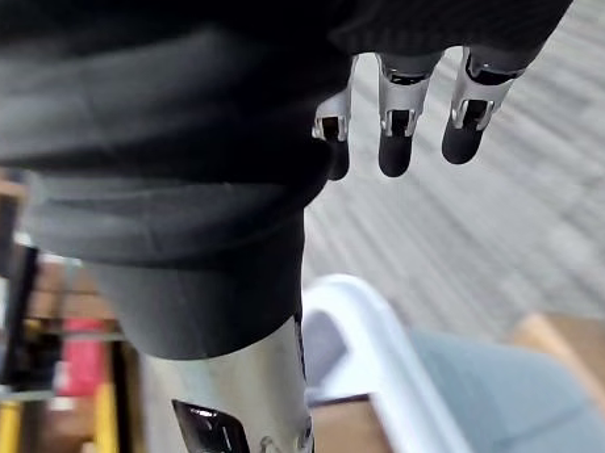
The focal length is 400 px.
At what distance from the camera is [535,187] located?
59.8 cm

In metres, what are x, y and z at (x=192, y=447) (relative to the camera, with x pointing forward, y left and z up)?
(0.091, 0.025, -0.051)

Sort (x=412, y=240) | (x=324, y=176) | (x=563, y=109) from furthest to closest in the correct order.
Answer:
(x=412, y=240) > (x=563, y=109) > (x=324, y=176)

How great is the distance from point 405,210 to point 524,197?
0.731ft

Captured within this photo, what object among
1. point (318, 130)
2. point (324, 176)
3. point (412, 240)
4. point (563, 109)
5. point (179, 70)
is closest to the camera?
point (179, 70)

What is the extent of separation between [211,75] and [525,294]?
646mm

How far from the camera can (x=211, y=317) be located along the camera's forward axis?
70 millimetres

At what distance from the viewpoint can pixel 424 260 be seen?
725mm

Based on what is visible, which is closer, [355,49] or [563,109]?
[355,49]

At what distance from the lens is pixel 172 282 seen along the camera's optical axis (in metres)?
0.066

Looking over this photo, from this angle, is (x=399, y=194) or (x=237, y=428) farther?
(x=399, y=194)

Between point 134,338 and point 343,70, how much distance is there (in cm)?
5.9

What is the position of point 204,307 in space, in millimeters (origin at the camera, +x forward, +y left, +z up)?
(69, 17, -14)

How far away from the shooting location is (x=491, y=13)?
0.202 feet

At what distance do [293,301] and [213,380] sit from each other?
2.2 centimetres

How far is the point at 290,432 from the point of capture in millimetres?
92

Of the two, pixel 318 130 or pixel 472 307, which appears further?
pixel 472 307

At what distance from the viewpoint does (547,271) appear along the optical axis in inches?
22.05

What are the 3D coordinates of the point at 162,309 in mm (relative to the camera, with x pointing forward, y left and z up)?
(68, 23, -14)

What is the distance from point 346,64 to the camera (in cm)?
6.3

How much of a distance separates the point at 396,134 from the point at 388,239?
640 millimetres

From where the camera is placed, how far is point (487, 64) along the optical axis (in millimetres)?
113

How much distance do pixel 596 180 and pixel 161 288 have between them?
0.646 metres
